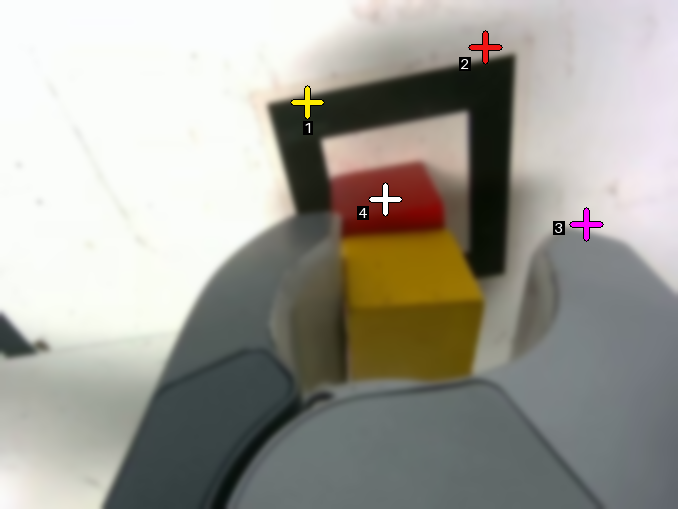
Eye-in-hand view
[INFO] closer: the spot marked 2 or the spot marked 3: the spot marked 2
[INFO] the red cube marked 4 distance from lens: 157 mm
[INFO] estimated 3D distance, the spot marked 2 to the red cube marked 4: 69 mm
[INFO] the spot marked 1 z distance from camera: 164 mm
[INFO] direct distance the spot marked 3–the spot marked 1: 145 mm
